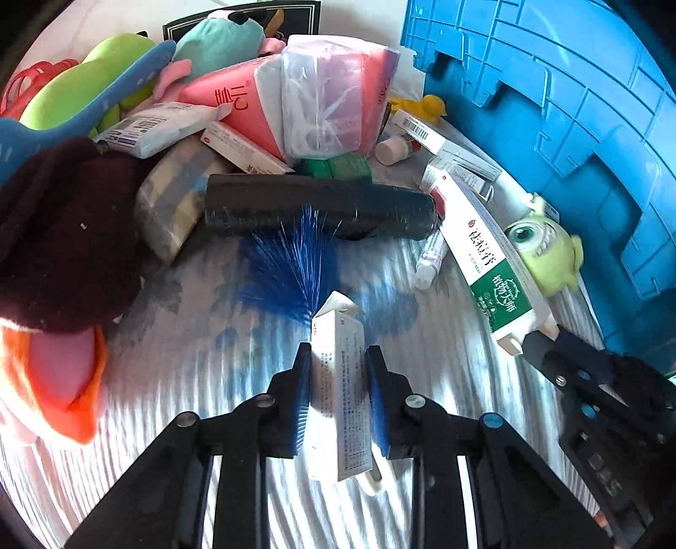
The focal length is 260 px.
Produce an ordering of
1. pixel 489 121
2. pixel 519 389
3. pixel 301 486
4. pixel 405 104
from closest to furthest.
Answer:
pixel 301 486 < pixel 519 389 < pixel 489 121 < pixel 405 104

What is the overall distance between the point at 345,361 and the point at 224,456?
2.41 inches

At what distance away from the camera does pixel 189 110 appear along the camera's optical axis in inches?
4.79

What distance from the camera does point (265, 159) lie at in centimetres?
14.7

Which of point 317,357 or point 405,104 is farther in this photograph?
point 405,104

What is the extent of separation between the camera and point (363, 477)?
100 mm

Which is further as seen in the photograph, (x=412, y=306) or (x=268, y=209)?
(x=412, y=306)

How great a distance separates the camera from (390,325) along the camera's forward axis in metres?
0.14

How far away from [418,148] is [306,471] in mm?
272

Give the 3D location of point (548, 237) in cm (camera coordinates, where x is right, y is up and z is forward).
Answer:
(13.8, 3.1, 12.7)

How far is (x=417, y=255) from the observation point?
171 millimetres

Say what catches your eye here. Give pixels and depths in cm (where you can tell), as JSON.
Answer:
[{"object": "maroon plush", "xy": [64, 237]}, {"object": "small white medicine box", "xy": [340, 389], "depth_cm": 9.4}, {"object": "blue bristle brush", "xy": [287, 270], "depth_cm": 13.9}, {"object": "black roll", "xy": [317, 205], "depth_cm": 13.4}, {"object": "clear bag", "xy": [321, 97]}]

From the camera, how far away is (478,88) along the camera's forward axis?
18.1 cm

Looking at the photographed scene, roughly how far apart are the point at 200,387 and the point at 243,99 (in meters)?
0.18

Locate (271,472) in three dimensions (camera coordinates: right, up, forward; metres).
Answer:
(-0.032, -0.090, 0.099)

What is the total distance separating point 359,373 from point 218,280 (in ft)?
0.34

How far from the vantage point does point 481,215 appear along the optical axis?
0.469ft

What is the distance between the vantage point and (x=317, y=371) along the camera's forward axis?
10.1 centimetres
